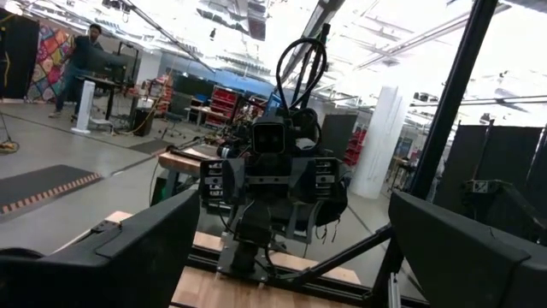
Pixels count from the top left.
What distance is the surface at <383, 163> from the camera at?
Answer: About 4.72 metres from the camera.
What distance is the surface at <535, 198> from the camera at?
Answer: About 2.06 metres from the camera.
What distance is the surface at <427, 111> from the camera at?
Answer: About 4.83 metres from the camera.
